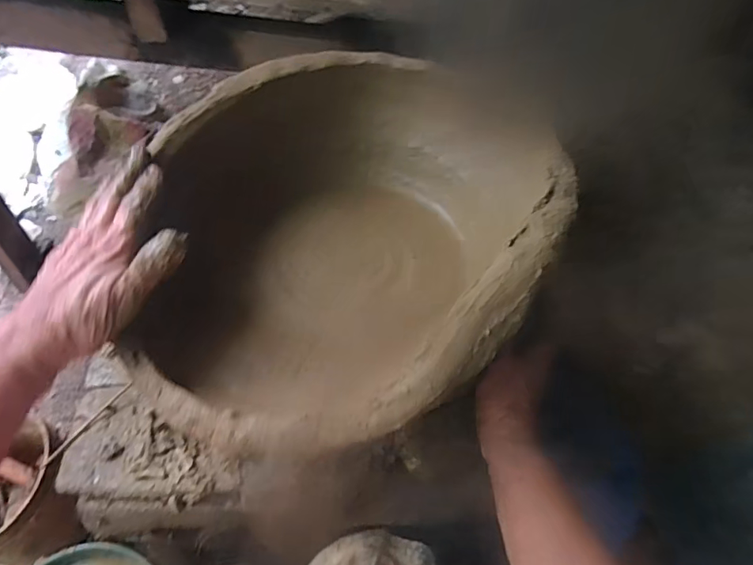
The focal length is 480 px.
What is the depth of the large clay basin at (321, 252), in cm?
38.3
